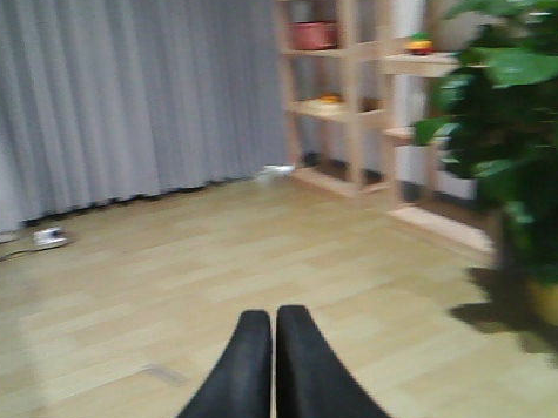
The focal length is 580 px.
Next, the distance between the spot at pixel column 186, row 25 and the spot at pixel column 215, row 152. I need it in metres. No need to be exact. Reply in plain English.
The Euclidean distance from the spot at pixel column 186, row 25 to the spot at pixel column 215, row 152 measures 0.76 metres.
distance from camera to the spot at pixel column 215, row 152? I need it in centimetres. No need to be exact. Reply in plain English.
The distance from the camera to the spot at pixel column 215, row 152 is 357 centimetres.
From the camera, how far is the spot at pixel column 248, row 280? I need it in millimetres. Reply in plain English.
Seen from the camera, the spot at pixel column 248, row 280 lies at a depth of 2363 millimetres.
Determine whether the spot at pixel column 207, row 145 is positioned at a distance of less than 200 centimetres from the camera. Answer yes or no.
no
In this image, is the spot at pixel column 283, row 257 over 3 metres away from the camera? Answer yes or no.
no
